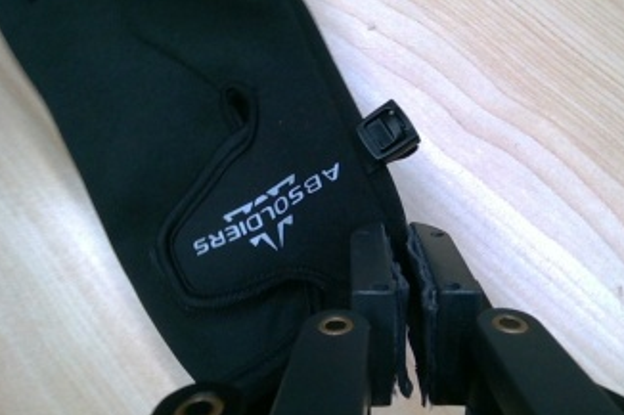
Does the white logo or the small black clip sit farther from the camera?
The white logo.
